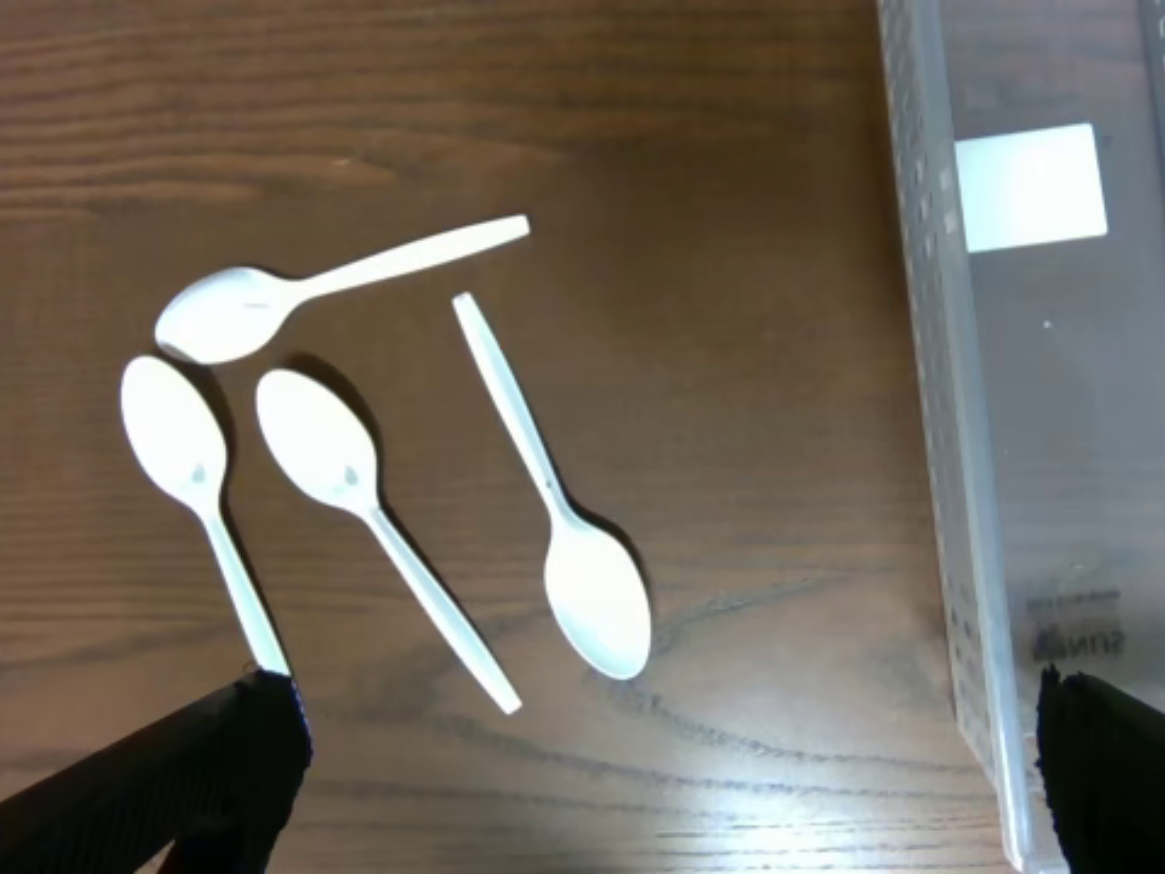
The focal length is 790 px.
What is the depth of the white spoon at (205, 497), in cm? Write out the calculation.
Real span ≈ 14.0 cm
Edges: (136, 358), (285, 658)
Span in the image = sqrt((285 - 136)^2 + (658 - 358)^2) = 335 px
Distance = focal length * real span / span in the image = 790 * 14.0 / 335 = 33.0 cm
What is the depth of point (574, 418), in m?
0.323
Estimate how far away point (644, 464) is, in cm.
32.1
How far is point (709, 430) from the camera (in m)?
0.320
